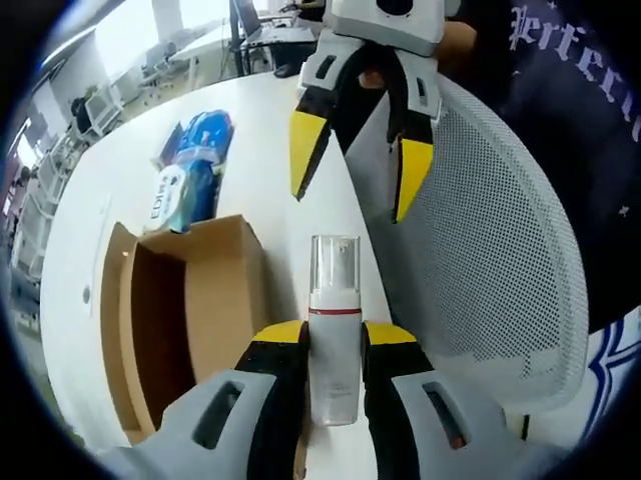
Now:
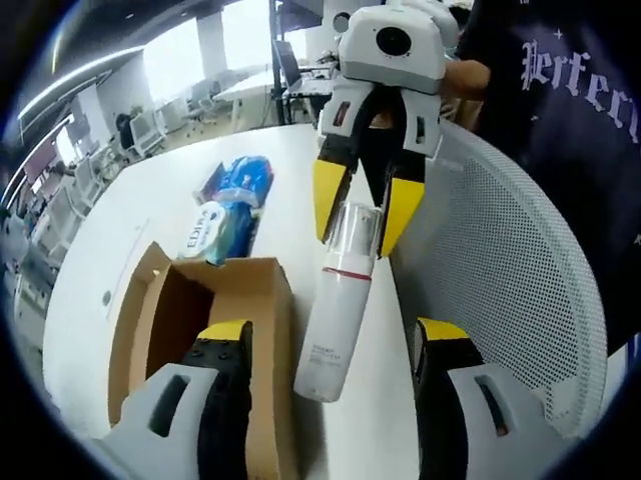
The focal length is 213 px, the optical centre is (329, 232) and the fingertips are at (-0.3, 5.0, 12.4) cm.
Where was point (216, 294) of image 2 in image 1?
[187, 263]
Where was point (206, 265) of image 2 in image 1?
[172, 235]
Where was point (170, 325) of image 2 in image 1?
[147, 305]
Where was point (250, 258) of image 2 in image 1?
[216, 219]
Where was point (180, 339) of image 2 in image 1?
[157, 317]
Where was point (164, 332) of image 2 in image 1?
[143, 314]
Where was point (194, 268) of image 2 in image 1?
[161, 241]
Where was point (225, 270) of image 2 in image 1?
[192, 236]
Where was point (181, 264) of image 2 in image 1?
[148, 239]
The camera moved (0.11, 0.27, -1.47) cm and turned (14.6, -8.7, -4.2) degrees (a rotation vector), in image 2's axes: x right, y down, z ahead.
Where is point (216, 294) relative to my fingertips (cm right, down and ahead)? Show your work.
Same point in image 1: (187, 263)
Lens distortion: too large to triangulate
Depth by eye: about 27.7 cm
Right of the camera: about -17.0 cm
Down from the camera: about 9.3 cm
Offset = (right, down, depth) - fingertips = (-17.0, 9.3, 27.7) - (-0.3, 5.0, 12.4) = (-16.7, 4.3, 15.3) cm
Would closing now pinch that exact spot? no
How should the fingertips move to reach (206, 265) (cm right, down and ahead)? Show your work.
Same point in image 1: (172, 235)
Lens distortion: too large to triangulate
Depth by eye: about 22.0 cm
Right of the camera: about -14.7 cm
Down from the camera: about 3.9 cm
Offset = (right, down, depth) - fingertips = (-14.7, 3.9, 22.0) - (-0.3, 5.0, 12.4) = (-14.4, -1.1, 9.6) cm
Would closing now pinch that exact spot? no
